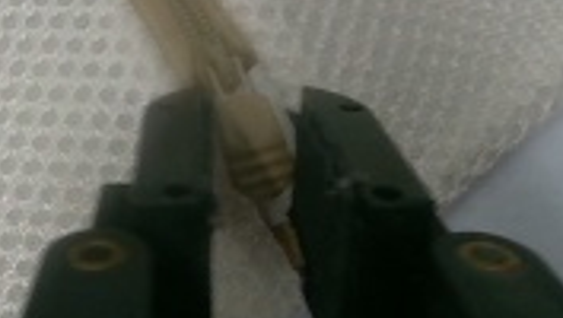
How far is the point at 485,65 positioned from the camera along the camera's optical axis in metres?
0.12

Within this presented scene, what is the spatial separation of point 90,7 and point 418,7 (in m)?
0.06

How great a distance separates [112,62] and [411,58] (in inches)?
2.04

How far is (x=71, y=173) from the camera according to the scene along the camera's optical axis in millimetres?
106

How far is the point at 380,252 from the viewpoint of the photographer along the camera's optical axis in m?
0.07

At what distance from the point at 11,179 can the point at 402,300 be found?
6.2 cm

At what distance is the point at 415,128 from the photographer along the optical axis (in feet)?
0.39

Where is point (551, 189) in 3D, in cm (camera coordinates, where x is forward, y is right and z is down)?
(14.0, 5.1, 0.5)

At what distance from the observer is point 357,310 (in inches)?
3.00

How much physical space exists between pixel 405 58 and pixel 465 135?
0.056 ft

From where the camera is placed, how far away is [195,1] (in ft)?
0.37

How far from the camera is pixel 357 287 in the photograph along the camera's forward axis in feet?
0.25

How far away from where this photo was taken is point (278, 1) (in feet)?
0.39

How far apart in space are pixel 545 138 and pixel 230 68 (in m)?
0.06

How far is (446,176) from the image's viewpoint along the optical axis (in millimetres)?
114

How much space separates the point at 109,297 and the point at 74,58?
57 mm

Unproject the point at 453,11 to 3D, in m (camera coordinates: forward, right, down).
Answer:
(0.127, 0.030, -0.027)

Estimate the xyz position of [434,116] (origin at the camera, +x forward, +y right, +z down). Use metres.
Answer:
(0.120, 0.025, -0.007)
